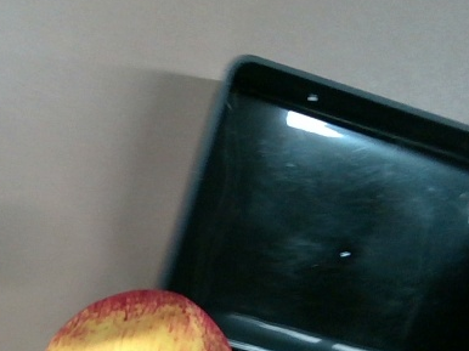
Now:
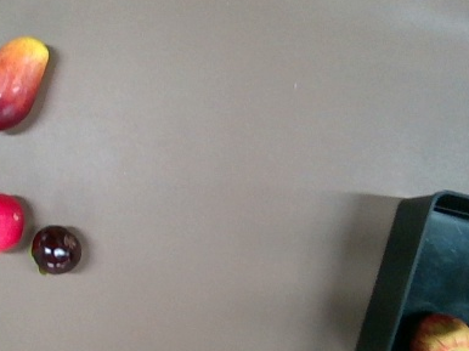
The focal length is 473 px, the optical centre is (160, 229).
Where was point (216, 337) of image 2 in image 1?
out of view
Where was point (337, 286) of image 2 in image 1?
[126, 207]
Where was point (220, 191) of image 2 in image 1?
out of view
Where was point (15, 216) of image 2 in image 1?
out of view
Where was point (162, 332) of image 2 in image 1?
out of view
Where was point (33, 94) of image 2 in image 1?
out of view
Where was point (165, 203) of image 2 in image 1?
out of view
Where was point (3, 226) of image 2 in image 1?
out of view
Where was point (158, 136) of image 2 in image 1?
out of view
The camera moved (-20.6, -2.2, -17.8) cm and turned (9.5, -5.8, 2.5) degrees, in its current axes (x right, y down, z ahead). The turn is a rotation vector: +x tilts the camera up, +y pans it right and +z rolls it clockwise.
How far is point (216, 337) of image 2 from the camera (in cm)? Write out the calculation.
Same point in image 1: out of view, so can't triangulate
Estimated depth ~ 60.0 cm
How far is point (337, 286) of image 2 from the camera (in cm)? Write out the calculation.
Same point in image 1: (126, 207)
Lens distortion: small
With the camera's turn undone = (126, 207) rotated by (-9.5, 5.8, -2.5) degrees = (175, 286)
Disparity in x = 175 - 337 = -162 px
Pixels from centre = 175 - 160 = 15 px
Depth = (focal length * move right - pixels from centre * move ahead) / disparity = (473 * (-20.6) - 15 * (-17.8)) / (-162) = (-9743.8 - (-267)) / (-162) = -9476.8 / (-162) = 58.5 cm
